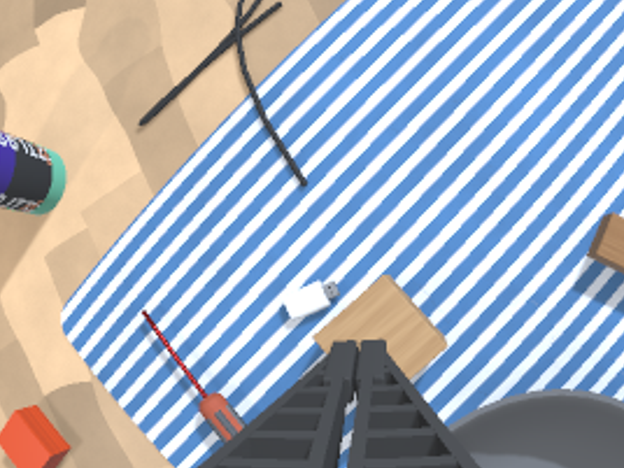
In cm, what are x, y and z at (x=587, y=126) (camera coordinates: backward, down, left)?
(-27.2, -5.9, -15.1)

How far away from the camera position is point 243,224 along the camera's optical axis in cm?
30.7

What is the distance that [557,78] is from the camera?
0.910 feet

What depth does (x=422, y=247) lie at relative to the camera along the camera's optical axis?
286mm

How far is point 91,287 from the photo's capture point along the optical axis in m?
0.325

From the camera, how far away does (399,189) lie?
0.954 ft

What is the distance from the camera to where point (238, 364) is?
11.85 inches

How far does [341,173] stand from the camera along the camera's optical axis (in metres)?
0.298

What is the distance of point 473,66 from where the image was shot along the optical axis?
288 millimetres
